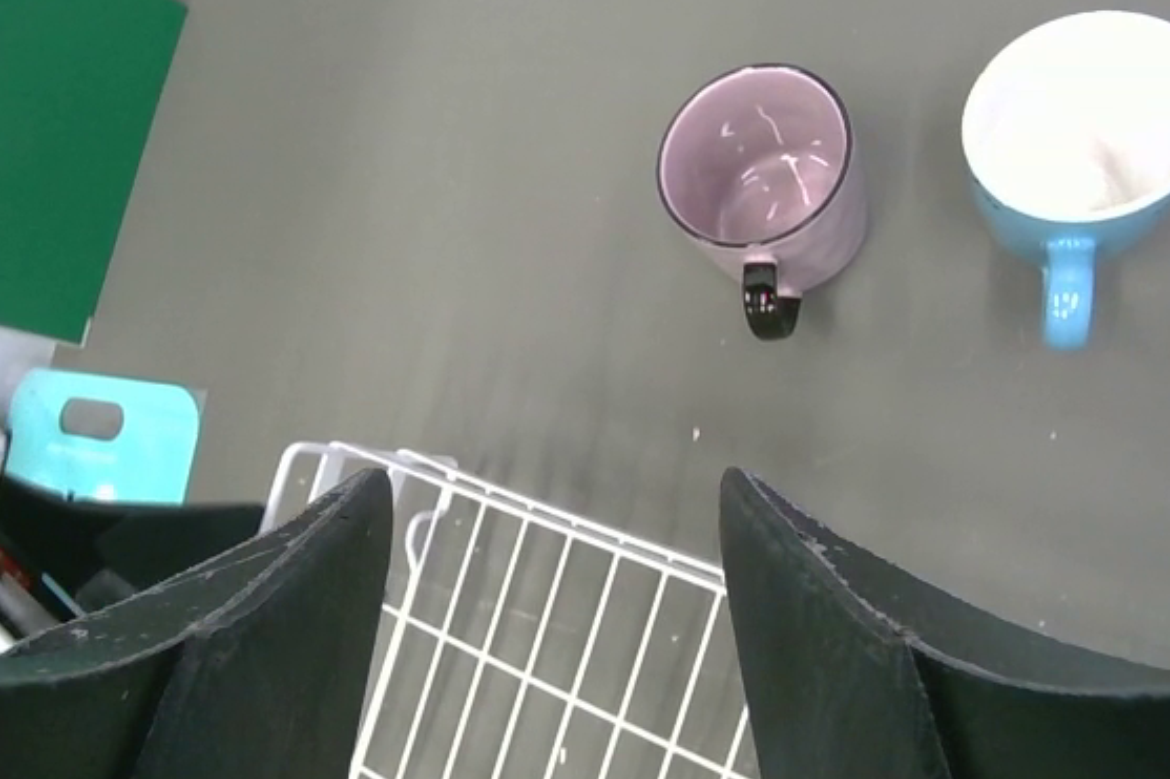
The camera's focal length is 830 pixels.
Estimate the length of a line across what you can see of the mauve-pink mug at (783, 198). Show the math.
True span ≈ 11.1 cm
Edge pixels: (705, 86), (835, 271)
Span in pixels = √((835 - 705)² + (271 - 86)²) = 226 px
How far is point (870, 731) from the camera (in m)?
0.08
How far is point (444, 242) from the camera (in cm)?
54.7
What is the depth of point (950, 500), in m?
0.38
